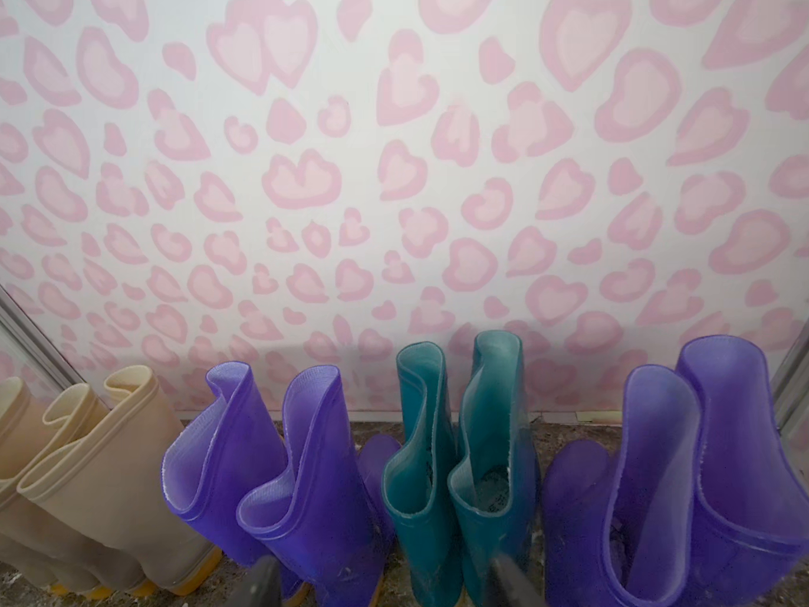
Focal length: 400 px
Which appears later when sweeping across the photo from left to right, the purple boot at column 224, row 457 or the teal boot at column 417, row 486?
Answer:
The teal boot
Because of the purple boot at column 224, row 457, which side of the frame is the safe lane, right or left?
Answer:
Right
